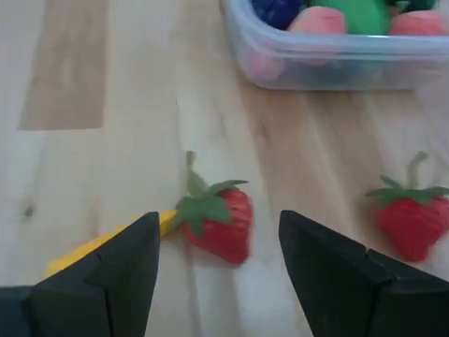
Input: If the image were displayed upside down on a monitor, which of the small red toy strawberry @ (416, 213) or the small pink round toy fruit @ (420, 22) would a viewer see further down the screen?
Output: the small pink round toy fruit
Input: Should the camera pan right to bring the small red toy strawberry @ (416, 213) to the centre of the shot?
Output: yes
